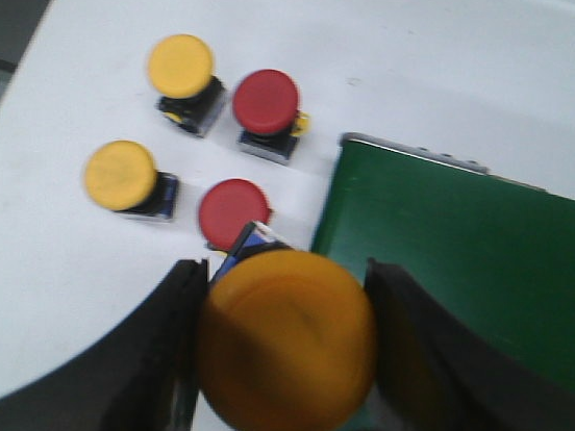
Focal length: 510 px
### Looking at this photo, what's the depth of the yellow button @ (286, 343)? (Unit: inches)
4.0 inches

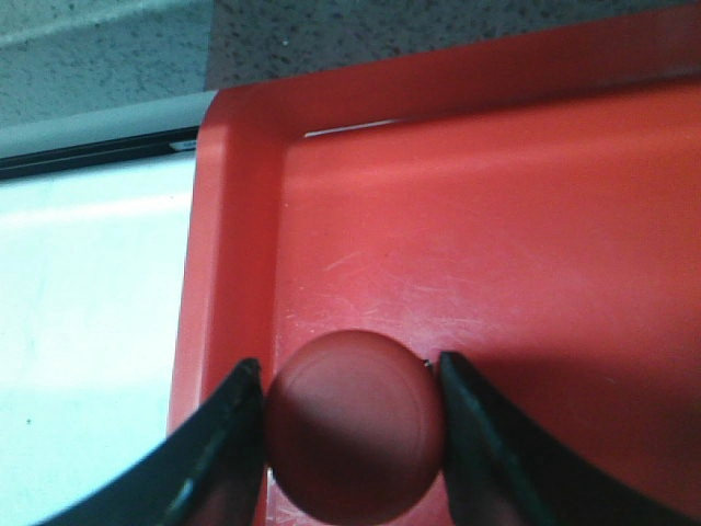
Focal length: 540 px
### Looking at this photo, what's the depth of the red tray @ (493, 242)? (Unit: inches)
7.5 inches

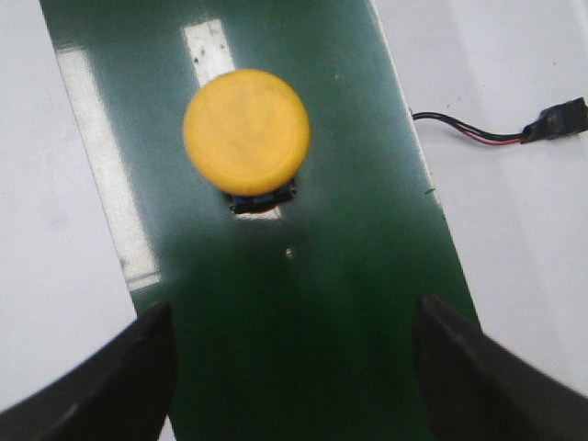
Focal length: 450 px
### Looking at this photo, what's the depth of the connector @ (563, 118)? (Unit: inches)
10.9 inches

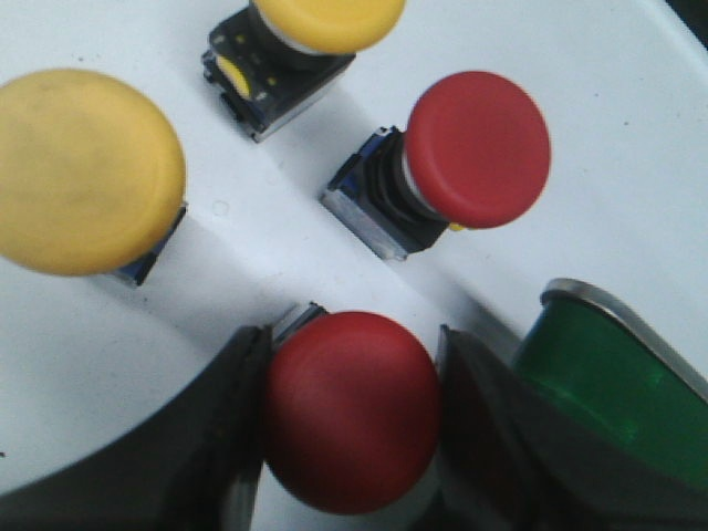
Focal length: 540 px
### Looking at this photo, what's the depth of the spot at pixel (75, 415)? (Unit: inches)
6.3 inches

